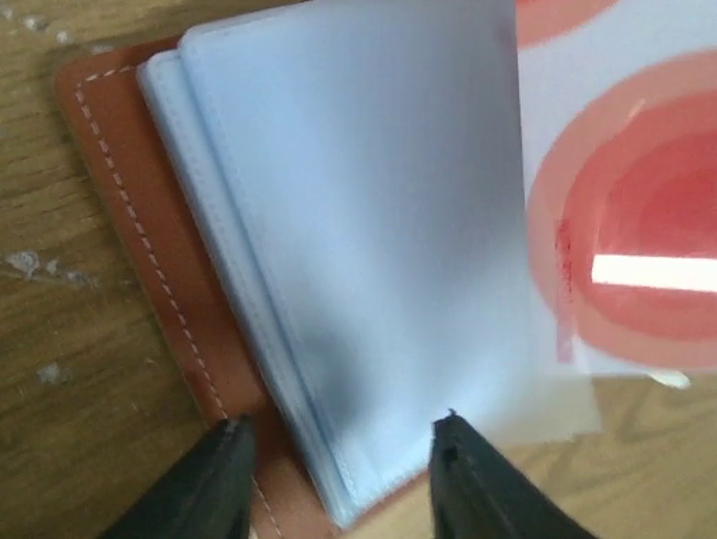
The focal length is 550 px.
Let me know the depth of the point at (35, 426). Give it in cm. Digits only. 9.2
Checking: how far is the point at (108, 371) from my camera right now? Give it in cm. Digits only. 9.7
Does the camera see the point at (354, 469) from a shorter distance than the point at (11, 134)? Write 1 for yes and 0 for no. 0
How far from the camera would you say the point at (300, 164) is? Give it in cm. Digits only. 10.1
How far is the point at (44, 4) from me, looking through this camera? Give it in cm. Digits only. 9.0
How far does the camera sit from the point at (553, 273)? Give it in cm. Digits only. 9.7
